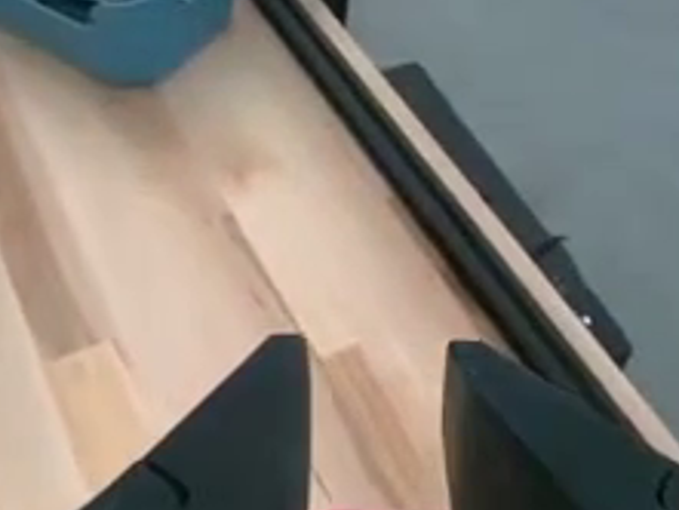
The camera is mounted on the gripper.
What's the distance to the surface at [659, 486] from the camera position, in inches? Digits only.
2.9
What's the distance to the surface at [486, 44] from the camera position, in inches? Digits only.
82.6
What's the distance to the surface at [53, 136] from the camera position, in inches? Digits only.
24.1
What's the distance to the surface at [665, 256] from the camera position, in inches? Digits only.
69.2
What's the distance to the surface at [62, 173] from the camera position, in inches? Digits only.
23.4
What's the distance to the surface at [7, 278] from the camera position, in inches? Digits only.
21.4
